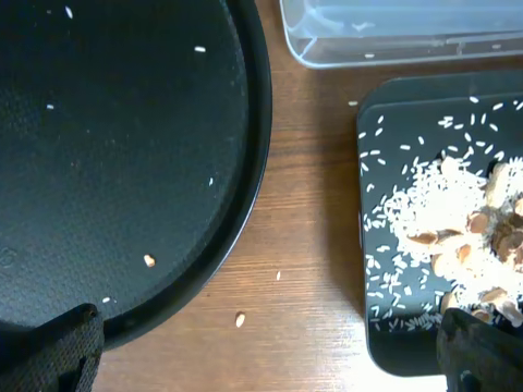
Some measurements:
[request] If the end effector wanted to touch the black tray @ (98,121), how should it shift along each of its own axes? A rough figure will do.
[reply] Left 12 cm; up 1 cm; forward 18 cm.
